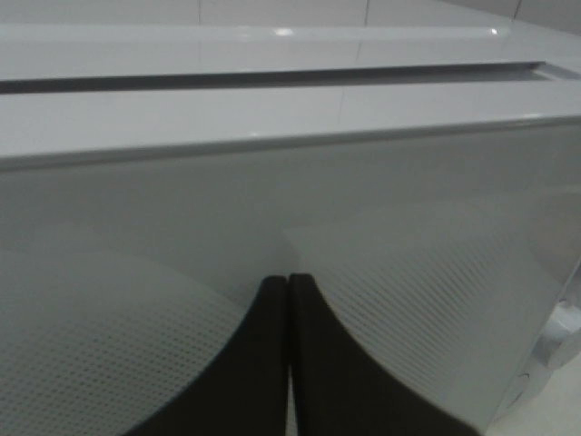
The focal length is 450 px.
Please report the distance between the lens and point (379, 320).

14.6 cm

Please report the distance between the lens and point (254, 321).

9.3 cm

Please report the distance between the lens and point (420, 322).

15.5 cm

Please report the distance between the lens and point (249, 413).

6.3 cm

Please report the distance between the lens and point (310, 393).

6.8 cm

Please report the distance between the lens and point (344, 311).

13.7 cm

